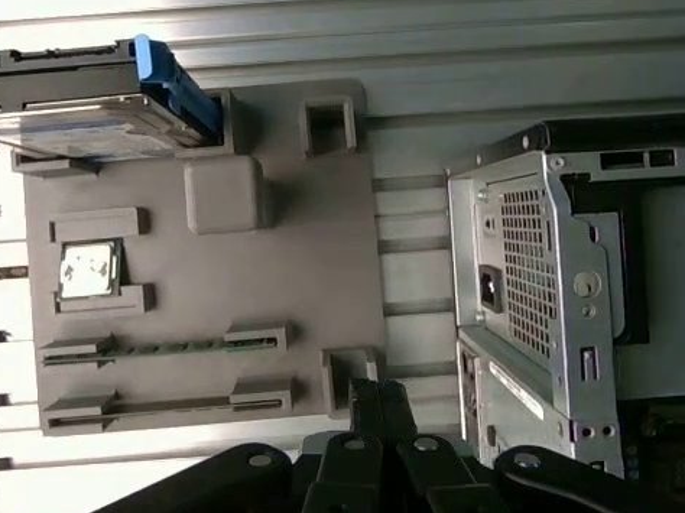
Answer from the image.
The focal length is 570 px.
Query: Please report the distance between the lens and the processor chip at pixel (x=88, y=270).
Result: 34.5 centimeters.
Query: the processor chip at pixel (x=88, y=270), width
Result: 3.5 centimeters.
